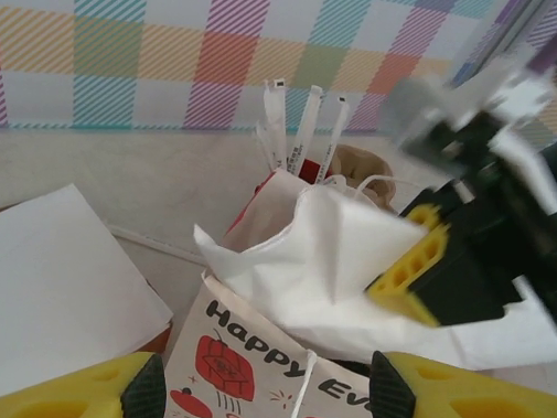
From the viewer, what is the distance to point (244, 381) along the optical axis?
0.883 feet

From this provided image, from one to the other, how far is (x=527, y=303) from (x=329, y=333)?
0.377 ft

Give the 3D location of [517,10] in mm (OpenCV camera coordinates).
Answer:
(453, -376, 828)

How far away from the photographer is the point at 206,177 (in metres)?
0.663

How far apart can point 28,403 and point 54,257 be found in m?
0.401

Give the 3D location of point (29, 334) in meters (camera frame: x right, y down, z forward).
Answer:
(-0.218, 0.110, 0.368)

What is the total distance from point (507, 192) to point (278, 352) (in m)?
0.141

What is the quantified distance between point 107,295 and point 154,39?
37.3 centimetres

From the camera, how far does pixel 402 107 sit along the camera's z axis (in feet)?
0.637

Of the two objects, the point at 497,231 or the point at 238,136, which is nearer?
the point at 497,231

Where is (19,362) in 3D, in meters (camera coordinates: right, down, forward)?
(-0.217, 0.128, 0.352)

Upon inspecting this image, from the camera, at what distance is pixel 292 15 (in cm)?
66.0

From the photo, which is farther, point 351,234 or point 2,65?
point 2,65

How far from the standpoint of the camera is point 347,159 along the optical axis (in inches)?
26.80

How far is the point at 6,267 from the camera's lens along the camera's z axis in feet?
1.312

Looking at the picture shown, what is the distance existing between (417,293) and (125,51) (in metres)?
0.543

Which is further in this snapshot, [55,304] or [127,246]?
[127,246]

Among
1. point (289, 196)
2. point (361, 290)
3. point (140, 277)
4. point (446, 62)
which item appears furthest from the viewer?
point (446, 62)

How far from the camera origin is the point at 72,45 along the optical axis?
564mm

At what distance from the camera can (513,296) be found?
0.227 m

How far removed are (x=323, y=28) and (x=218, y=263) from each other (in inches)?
22.86

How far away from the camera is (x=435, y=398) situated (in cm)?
6.9

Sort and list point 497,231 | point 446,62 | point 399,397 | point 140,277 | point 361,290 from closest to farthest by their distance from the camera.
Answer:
point 399,397 → point 497,231 → point 361,290 → point 140,277 → point 446,62
